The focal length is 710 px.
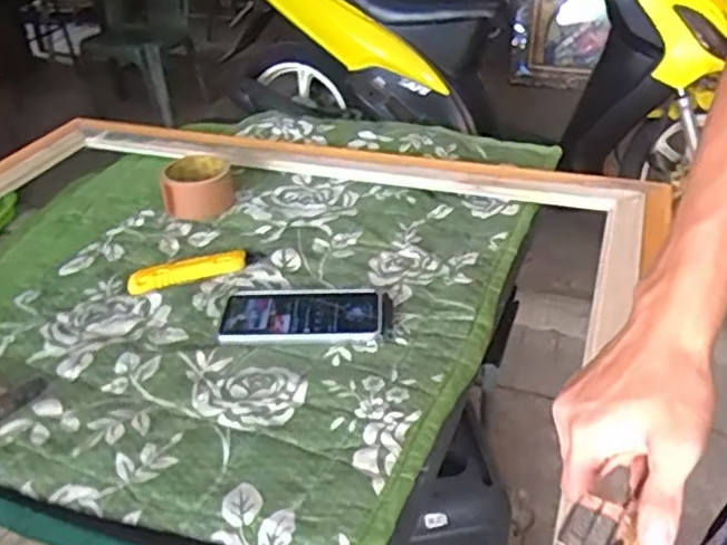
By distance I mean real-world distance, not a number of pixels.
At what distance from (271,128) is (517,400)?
95.2 cm

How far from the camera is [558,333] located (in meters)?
1.874

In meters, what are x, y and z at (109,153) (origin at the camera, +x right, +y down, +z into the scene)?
(-0.393, -0.185, 1.099)

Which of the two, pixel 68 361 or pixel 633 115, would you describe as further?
pixel 633 115

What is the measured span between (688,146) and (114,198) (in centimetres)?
168.1

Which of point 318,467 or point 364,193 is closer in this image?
point 318,467

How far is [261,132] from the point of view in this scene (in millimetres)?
1114

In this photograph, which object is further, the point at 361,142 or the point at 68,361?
the point at 361,142

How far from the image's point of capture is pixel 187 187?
0.886m

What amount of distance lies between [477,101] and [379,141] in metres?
1.210

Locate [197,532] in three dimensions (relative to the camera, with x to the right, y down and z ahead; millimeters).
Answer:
(-122, 190, 518)

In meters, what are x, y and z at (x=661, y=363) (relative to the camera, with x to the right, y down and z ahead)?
(0.161, 0.049, 0.383)

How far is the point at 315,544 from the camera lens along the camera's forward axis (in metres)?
0.493

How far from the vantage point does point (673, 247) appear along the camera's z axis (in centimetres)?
39.6

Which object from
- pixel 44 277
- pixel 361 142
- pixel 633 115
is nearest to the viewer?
pixel 44 277

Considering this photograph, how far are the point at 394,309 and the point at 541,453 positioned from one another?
98.0 cm

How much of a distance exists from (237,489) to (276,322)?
0.200 metres

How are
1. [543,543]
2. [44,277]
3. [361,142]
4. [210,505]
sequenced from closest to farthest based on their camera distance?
[210,505], [44,277], [361,142], [543,543]

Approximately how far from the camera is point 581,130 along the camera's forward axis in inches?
76.97

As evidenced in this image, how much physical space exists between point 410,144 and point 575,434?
0.708m

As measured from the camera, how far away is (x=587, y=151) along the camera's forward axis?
1.928m

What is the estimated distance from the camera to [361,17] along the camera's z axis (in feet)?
7.261

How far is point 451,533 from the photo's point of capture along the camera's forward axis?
1.046m
